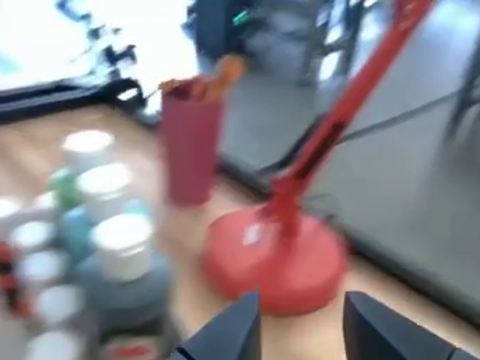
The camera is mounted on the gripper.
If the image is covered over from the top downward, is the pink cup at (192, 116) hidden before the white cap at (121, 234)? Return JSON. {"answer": "yes"}
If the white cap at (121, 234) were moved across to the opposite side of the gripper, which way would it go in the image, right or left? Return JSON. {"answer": "right"}
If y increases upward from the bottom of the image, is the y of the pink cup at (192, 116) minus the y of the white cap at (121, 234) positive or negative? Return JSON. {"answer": "positive"}
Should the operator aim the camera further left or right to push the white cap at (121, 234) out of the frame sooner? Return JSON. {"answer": "right"}
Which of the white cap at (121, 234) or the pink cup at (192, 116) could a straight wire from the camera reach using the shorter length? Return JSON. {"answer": "the white cap"}
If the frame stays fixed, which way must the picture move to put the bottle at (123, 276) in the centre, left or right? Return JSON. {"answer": "right"}
